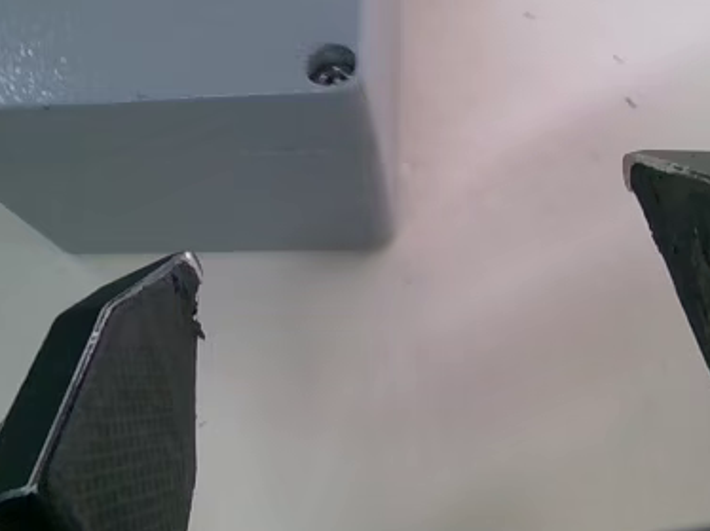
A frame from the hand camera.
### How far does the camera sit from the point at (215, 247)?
I'd say 147 mm.

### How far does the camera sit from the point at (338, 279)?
I'd say 142 mm.

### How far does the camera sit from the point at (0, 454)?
I'd say 67 mm.

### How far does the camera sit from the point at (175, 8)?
I'd say 112 mm.

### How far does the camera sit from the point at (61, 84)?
I'd say 108 mm.

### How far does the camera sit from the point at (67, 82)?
I'd say 108 mm.

